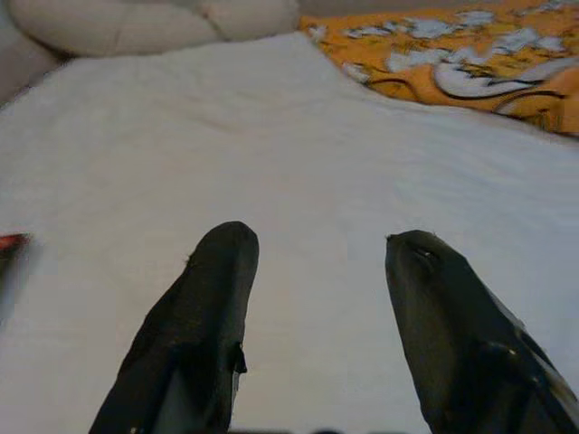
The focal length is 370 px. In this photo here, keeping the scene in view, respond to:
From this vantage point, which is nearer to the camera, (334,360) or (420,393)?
(420,393)

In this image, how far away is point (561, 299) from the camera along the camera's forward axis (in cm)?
29.9

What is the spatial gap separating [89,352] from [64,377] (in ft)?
0.075

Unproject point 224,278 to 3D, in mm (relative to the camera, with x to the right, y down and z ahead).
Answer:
(-13, 12, 74)

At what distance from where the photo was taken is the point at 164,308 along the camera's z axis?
2.76 inches

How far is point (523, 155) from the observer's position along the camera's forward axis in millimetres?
462

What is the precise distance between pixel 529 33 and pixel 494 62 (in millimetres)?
254

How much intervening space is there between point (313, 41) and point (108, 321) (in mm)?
873

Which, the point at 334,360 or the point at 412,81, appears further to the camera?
the point at 412,81

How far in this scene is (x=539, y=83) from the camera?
0.496 meters

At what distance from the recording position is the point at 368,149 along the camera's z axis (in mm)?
511

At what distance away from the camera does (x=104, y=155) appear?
1.824 feet

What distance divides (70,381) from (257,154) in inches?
13.70

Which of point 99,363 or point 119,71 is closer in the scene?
point 99,363

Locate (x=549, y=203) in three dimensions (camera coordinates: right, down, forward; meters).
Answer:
(0.275, -0.017, 0.389)

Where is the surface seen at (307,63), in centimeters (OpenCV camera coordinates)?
(3.7, -35.1, 83.0)

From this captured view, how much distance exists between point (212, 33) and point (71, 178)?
0.700 m

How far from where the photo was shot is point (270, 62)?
85.4 cm

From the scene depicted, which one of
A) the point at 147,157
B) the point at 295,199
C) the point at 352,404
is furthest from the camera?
the point at 147,157

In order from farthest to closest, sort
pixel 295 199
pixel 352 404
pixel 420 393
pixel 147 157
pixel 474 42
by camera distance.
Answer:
pixel 474 42 > pixel 147 157 > pixel 295 199 > pixel 352 404 > pixel 420 393

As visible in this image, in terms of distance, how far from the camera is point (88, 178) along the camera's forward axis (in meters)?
0.503

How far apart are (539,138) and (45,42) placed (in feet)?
3.731

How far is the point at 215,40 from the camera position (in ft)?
3.379
